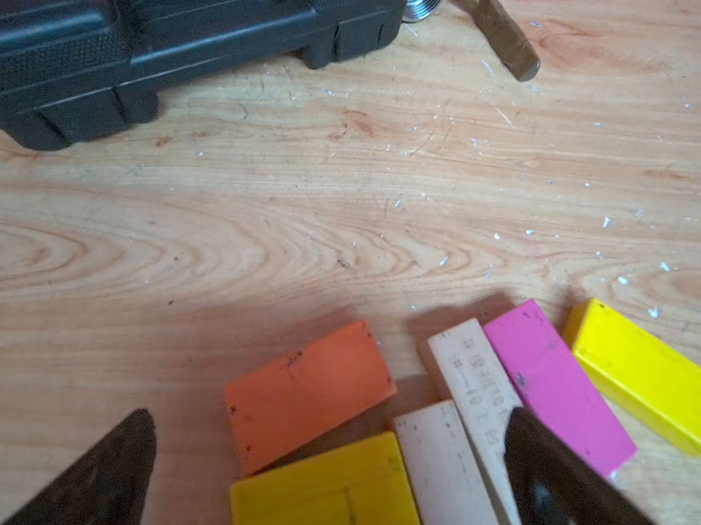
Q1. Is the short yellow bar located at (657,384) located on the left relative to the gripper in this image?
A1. nope

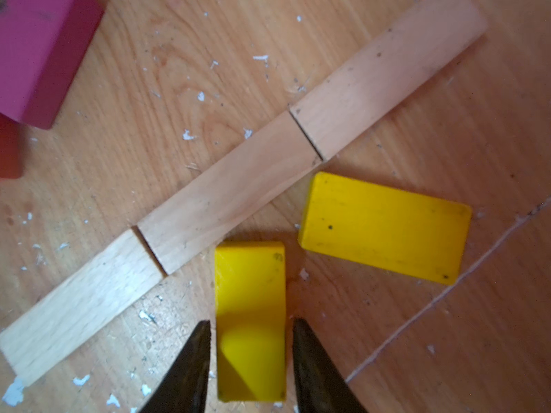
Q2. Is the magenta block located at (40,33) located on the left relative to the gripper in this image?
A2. yep

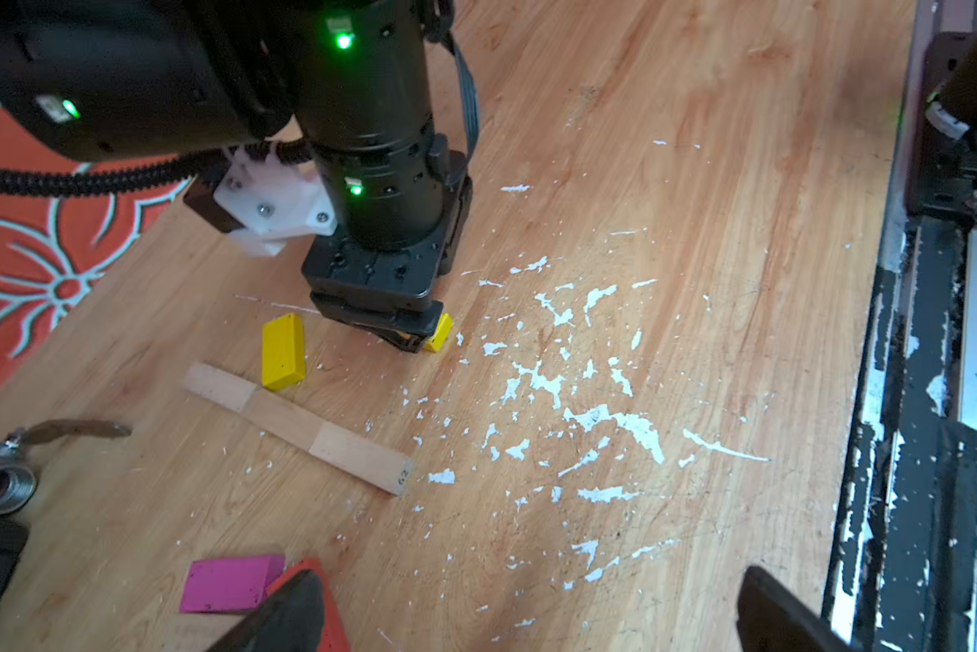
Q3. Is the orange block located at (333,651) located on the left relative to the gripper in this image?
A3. yep

